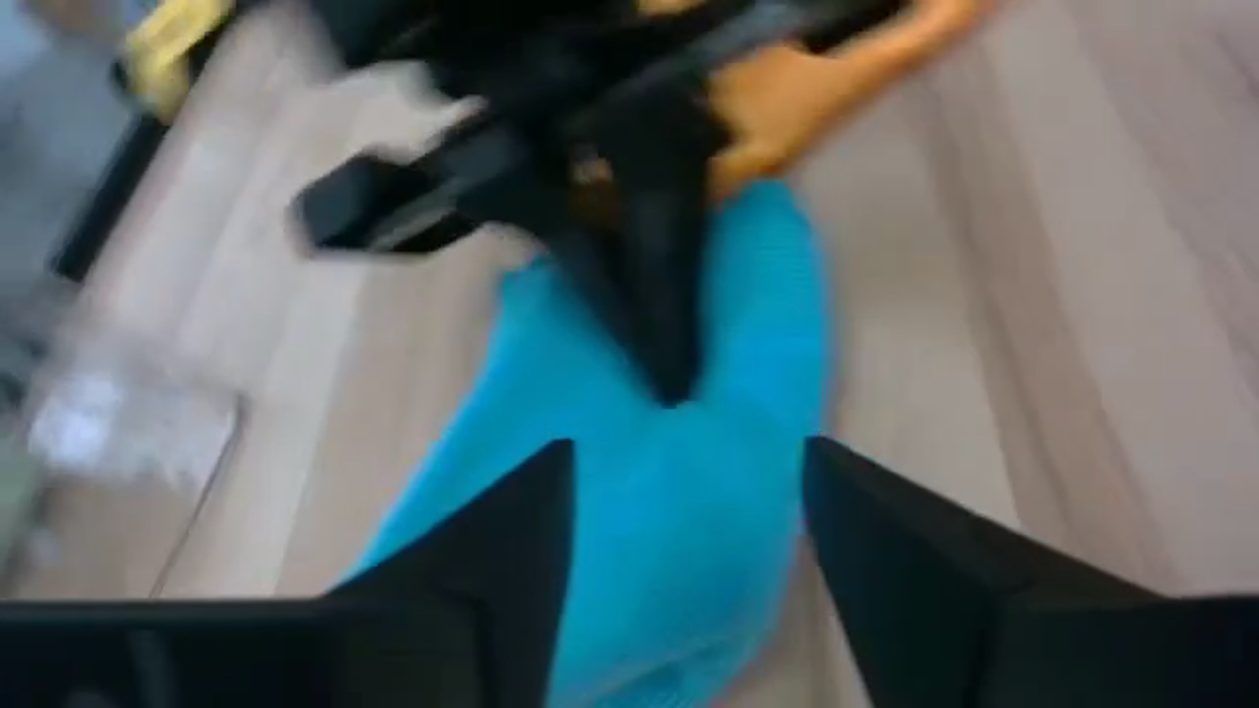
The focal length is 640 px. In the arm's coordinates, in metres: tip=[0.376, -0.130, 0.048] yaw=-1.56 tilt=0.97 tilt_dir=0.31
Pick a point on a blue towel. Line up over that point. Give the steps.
Blue towel: at (689, 469)
Spot straight below the gripper: (765, 546)
Gap right in the image ~ -0.016 m
Gap up in the image ~ 0.021 m
Image right, in the arm's axes = (cos(yaw), sin(yaw)) = (cos(-1.56), sin(-1.56)) = (0.011, -1.000)
Image up, in the arm's axes = (-sin(yaw), cos(yaw)) = (1.000, 0.011)
Move = gap right * image right + gap up * image up = -0.016 * (0.011, -1.000) + 0.021 * (1.000, 0.011) = (0.021, 0.016) m
Target = tip + move = (0.376, -0.130) + (0.021, 0.016) = (0.397, -0.114) m
Length of the move = sqrt(0.021**2 + 0.016**2) = 0.026 m
Lined up before the move (within 0.02 m)? 0.026 >= 0.02, so no
